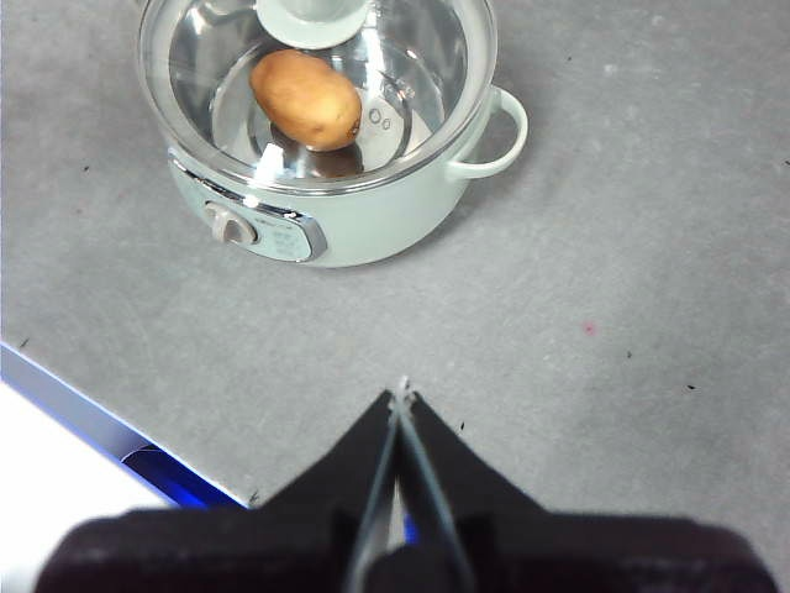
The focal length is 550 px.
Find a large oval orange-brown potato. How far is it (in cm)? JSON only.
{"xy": [311, 101], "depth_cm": 39.4}
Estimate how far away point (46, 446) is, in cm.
41.4
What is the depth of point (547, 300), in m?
0.465
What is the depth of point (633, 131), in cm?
52.2
